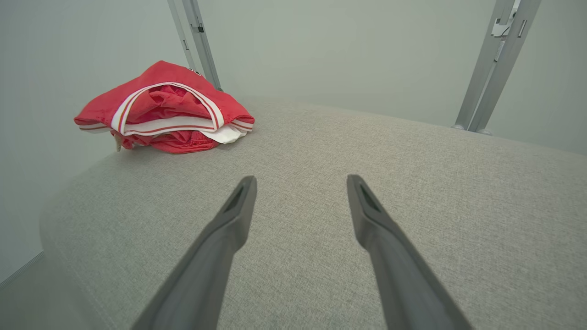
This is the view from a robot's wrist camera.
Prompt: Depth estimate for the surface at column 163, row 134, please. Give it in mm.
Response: Roughly 382 millimeters.

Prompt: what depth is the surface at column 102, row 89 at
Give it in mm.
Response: Roughly 664 millimeters.

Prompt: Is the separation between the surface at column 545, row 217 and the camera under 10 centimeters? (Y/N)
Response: N.

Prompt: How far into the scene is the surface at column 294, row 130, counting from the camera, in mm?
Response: Roughly 405 millimeters.

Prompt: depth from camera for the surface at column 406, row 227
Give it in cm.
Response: Roughly 23 centimeters.

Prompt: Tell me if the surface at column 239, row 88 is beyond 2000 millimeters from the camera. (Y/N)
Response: N.

